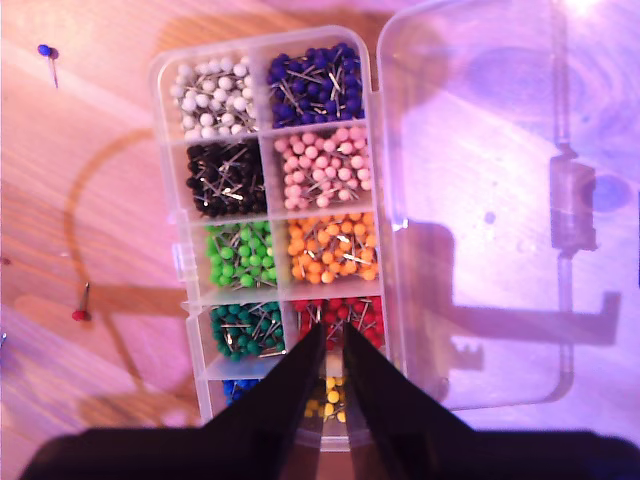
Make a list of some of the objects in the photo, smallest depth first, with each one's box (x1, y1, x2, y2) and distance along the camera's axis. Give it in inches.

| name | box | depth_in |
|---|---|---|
| clear plastic organizer box | [151, 0, 571, 421] | 5.5 |
| yellow ball push pin | [327, 390, 340, 404] | 5.9 |
| dark green push pin | [247, 340, 262, 356] | 6.0 |
| white ball push pin | [38, 44, 58, 88] | 6.0 |
| red ball push pin | [72, 282, 90, 321] | 6.7 |

